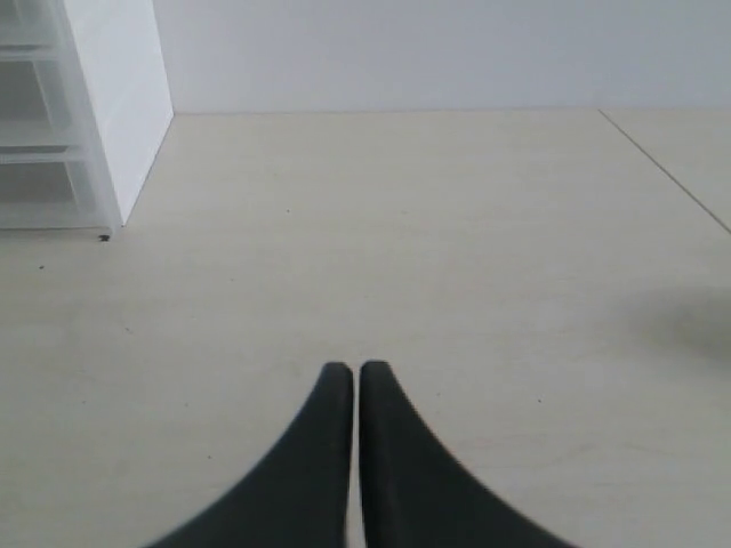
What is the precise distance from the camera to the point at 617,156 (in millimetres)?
589

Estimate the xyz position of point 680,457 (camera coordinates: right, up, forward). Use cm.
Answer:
(16.9, -11.1, 30.4)

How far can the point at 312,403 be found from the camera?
96 millimetres

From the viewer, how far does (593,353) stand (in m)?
0.364

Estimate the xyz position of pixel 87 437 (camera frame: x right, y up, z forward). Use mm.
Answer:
(-149, -101, 306)

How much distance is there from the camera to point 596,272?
0.431 metres

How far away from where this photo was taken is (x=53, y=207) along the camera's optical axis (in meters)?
0.451

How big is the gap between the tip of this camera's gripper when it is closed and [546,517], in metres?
0.204

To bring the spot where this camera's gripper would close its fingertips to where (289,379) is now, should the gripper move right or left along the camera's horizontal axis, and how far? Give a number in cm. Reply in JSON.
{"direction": "left", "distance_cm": 4.4}

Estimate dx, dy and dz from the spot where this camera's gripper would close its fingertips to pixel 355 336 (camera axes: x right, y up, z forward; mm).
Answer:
(-5, -25, 251)

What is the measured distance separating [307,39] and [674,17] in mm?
403

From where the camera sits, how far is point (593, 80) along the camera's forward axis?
2.177 ft

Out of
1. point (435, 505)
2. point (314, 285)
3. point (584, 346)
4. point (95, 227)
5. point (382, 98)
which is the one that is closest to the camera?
point (435, 505)

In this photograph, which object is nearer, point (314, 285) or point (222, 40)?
point (314, 285)

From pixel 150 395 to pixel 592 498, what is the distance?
24.6 centimetres

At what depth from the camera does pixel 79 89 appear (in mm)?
395

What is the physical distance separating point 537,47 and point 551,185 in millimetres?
192

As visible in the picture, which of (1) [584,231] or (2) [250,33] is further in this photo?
(2) [250,33]

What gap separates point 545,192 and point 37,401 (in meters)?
0.434

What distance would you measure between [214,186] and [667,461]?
0.411 meters

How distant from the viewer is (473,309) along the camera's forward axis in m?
0.394

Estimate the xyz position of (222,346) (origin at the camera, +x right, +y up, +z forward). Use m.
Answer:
(-0.091, -0.062, 0.362)

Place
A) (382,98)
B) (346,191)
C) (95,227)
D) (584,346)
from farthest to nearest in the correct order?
1. (382,98)
2. (346,191)
3. (95,227)
4. (584,346)

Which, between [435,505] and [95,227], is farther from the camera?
[95,227]

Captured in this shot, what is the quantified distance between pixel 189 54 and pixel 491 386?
480 millimetres

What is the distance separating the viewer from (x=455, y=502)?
69 mm

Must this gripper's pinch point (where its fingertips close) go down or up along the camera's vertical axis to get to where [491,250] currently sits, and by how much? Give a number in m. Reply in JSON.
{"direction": "up", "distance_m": 0.032}
